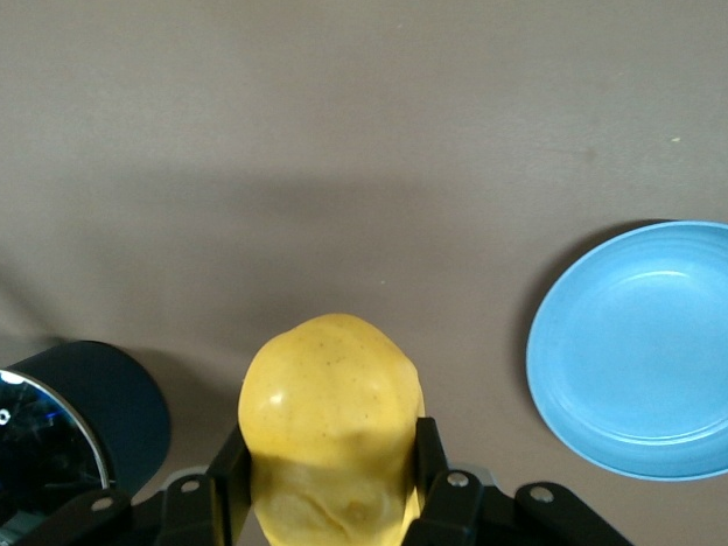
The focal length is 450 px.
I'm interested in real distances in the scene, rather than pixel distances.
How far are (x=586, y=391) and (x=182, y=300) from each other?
0.34 metres

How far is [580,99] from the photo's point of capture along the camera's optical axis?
1.031ft

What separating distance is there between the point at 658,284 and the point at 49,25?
1.698 ft

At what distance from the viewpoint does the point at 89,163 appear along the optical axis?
1.268 feet

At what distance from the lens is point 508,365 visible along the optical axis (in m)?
0.36

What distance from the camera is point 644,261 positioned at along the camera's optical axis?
0.32 metres

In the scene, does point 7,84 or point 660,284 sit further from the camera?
point 7,84

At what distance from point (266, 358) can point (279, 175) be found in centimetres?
25.3

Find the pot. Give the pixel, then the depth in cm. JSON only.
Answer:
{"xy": [77, 418], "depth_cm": 33.2}

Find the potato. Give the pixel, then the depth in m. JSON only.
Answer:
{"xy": [329, 418], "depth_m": 0.121}

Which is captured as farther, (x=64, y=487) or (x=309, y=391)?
(x=64, y=487)

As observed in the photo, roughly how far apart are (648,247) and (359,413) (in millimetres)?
285

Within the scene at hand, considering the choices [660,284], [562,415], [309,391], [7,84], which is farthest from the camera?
[7,84]

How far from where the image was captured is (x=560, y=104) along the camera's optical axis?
1.040ft

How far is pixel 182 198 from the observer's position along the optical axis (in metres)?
0.38

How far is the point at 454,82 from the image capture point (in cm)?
32.6

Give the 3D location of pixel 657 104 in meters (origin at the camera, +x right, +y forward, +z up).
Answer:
(0.202, 0.307, 0.116)

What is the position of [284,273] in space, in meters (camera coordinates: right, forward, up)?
(-0.067, 0.378, -0.001)

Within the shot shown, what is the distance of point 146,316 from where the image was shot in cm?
40.8
